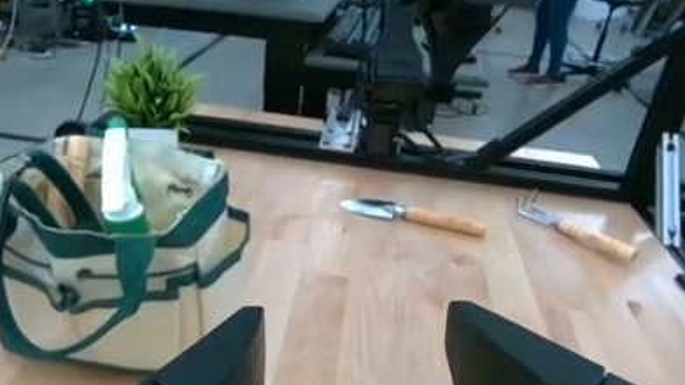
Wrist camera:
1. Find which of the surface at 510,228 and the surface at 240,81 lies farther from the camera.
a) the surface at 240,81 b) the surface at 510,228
a)
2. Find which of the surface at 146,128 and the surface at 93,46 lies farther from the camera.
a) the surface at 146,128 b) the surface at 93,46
b)
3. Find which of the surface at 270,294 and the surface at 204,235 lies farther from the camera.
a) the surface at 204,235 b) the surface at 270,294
b)
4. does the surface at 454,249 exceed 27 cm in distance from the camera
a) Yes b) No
a)
